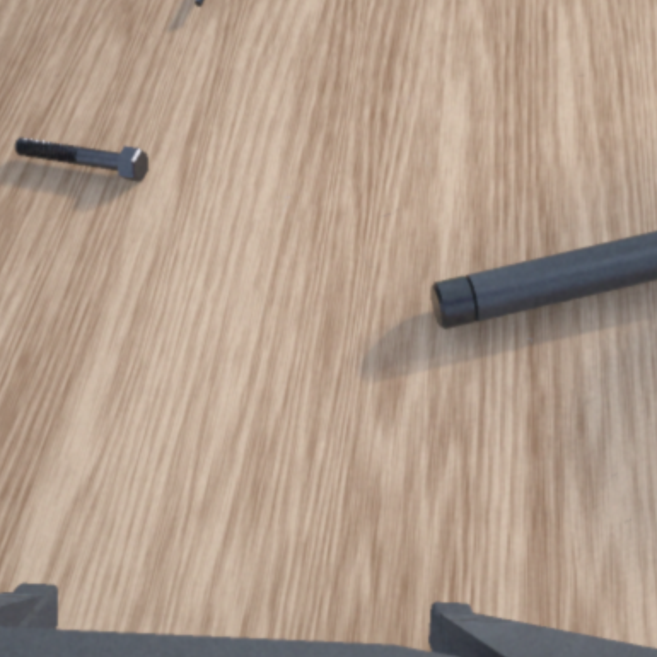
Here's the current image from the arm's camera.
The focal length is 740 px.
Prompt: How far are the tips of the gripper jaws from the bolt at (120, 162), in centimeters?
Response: Distance is 15.6cm.

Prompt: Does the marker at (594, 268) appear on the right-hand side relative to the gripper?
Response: Yes.

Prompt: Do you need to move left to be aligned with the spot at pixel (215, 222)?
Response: Yes.

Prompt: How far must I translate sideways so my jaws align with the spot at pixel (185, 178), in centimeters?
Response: Probably 3.0cm left.

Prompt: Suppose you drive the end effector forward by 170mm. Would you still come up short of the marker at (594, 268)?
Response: No.

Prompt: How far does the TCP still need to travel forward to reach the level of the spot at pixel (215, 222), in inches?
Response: Still 4.3in.

